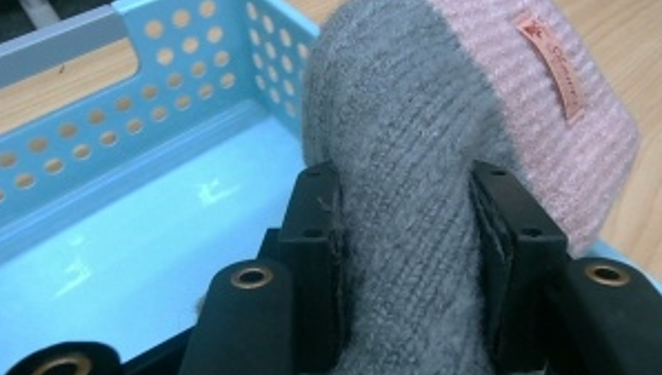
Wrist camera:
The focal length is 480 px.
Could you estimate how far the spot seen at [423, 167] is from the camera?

0.097 metres

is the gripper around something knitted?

Yes, there's a knitted item between its jaws.

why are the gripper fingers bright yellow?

They aren't yellow, the gripper fingers are black.

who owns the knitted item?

Can't tell who owns it from the photo.

